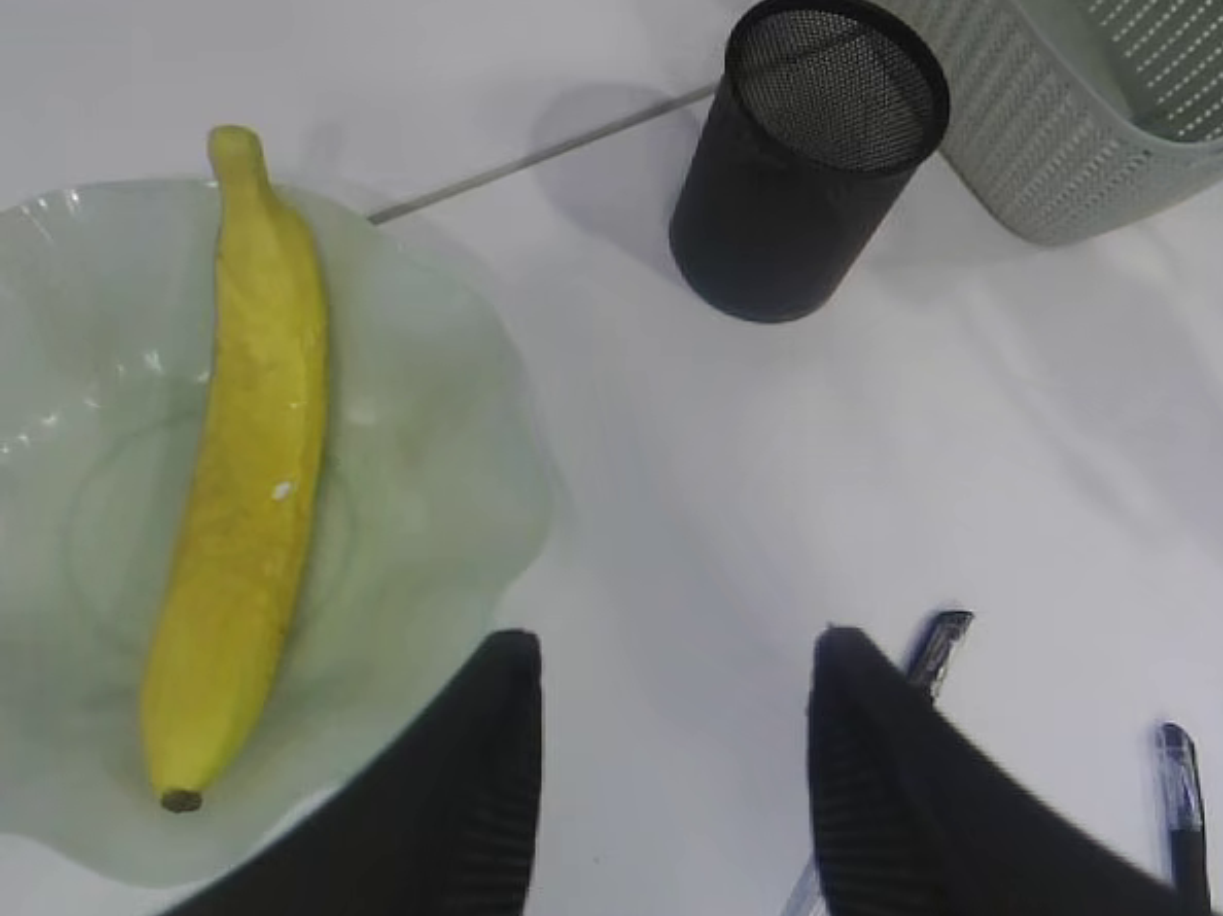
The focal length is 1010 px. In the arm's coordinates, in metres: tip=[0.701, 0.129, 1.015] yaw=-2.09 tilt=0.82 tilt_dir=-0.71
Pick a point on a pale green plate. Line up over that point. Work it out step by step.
Pale green plate: at (453, 408)
Going straight down, the gripper lands at: (522, 833)
Gap right in the image ≈ -0.035 m
Gap up in the image ≈ 0.136 m
Image right, in the arm's axes = (cos(yaw), sin(yaw)) = (cos(-2.09), sin(-2.09)) = (-0.496, -0.868)
Image up, in the arm's axes = (-sin(yaw), cos(yaw)) = (0.868, -0.496)
Move = gap right · image right + gap up · image up = -0.035 · (-0.496, -0.868) + 0.136 · (0.868, -0.496) = (0.135, -0.037) m
Target = tip + move = (0.701, 0.129) + (0.135, -0.037) = (0.836, 0.092) m
Distance to move = √(0.135² + (-0.037)²) = 0.140 m
Lined up before the move (within 0.02 m)? 0.140 ≥ 0.02, so no
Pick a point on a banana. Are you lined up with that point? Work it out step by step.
Banana: at (237, 470)
Going straight down, the gripper lands at: (522, 833)
Gap right in the image ≈ -0.098 m
Gap up in the image ≈ 0.101 m
Image right, in the arm's axes = (cos(yaw), sin(yaw)) = (cos(-2.09), sin(-2.09)) = (-0.496, -0.868)
Image up, in the arm's axes = (-sin(yaw), cos(yaw)) = (0.868, -0.496)
Move = gap right · image right + gap up · image up = -0.098 · (-0.496, -0.868) + 0.101 · (0.868, -0.496) = (0.136, 0.035) m
Target = tip + move = (0.701, 0.129) + (0.136, 0.035) = (0.837, 0.164) m
Distance to move = √(0.136² + 0.035²) = 0.140 m
Lined up (within 0.02 m)? 0.140 ≥ 0.02, so no
